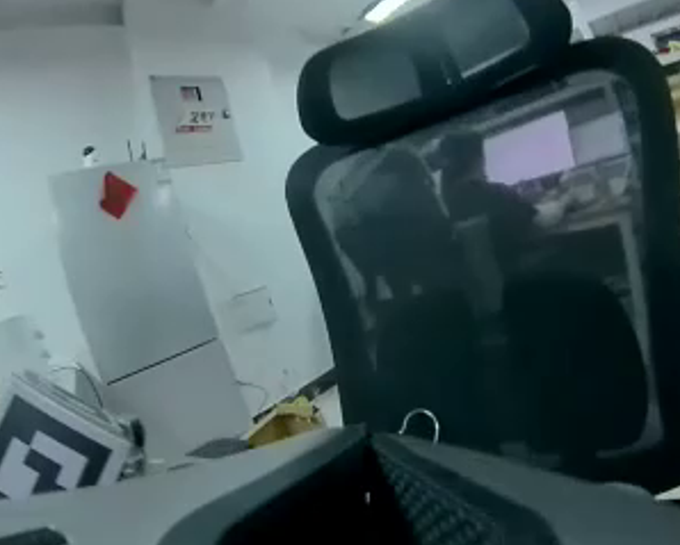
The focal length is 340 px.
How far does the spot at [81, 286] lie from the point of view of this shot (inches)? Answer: Approximately 43.8in
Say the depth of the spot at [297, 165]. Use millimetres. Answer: Approximately 504mm
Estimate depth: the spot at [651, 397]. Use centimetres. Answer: Approximately 27.2cm
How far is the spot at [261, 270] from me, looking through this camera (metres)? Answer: Approximately 1.992m
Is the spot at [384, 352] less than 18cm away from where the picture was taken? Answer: No
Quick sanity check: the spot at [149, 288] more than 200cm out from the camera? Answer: No
